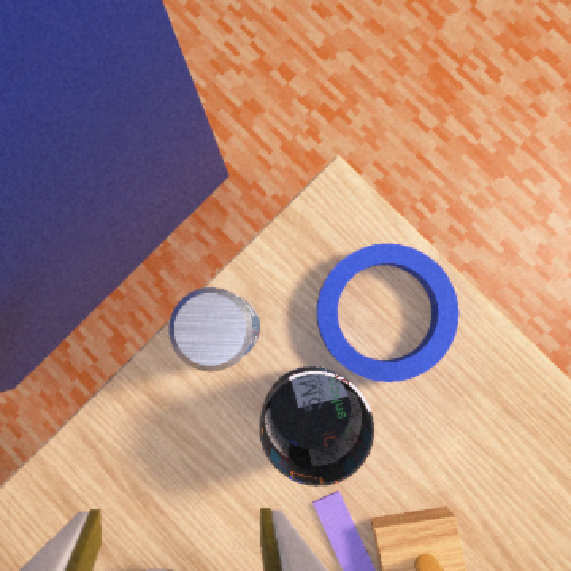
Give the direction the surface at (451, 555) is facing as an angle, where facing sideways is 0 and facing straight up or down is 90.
approx. 90°
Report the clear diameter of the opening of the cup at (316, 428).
approx. 3 in
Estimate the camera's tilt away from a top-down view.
approx. 3°
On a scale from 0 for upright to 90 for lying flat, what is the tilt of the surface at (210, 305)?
approx. 90°
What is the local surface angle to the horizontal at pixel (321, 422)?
approx. 0°
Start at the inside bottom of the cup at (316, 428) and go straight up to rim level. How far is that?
approx. 4 in
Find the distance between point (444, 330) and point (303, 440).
approx. 6 in
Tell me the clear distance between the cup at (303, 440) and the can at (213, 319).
approx. 1 in
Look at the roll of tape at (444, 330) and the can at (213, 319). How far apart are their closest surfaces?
approx. 2 in
